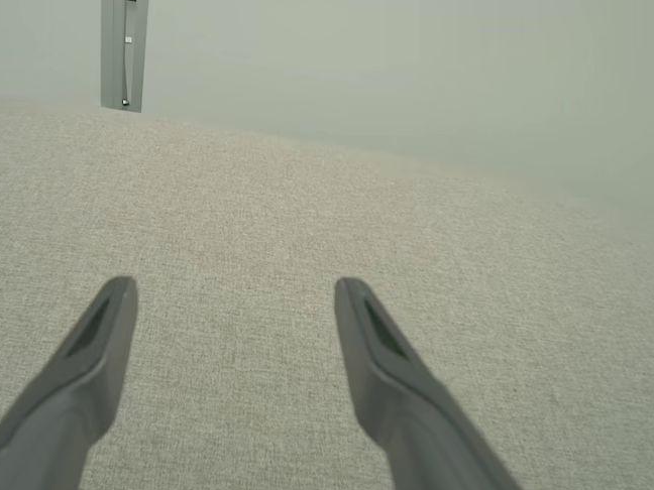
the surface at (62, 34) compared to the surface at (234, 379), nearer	The surface at (234, 379).
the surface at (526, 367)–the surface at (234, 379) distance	16.4 cm.
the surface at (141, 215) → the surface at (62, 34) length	53.2 cm.
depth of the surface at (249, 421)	22.0 cm.
